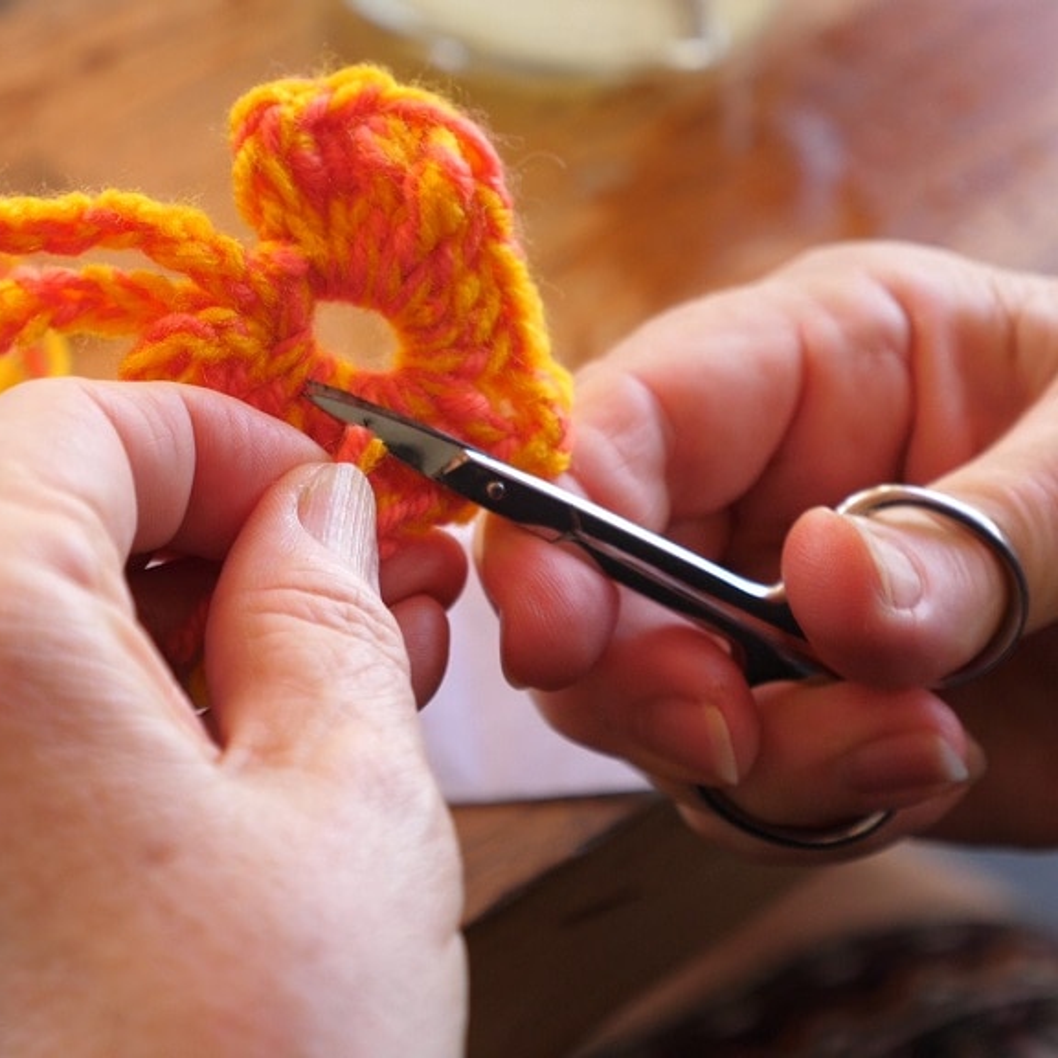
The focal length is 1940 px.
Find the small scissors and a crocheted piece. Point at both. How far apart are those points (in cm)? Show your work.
Small scissors: pixel (680, 570), depth ≈ 24.0 cm
Crocheted piece: pixel (256, 303), depth ≈ 22.4 cm
Gap across the image ≈ 6.0 cm
Depth gap = 24.0 − 22.4 = 1.6 cm
Total distance = √(gap across the image² + depth gap²) = √(6.0² + 1.6²) = 6.2 cm
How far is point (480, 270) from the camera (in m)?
0.231
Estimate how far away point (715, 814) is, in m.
0.272
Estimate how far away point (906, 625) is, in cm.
23.7
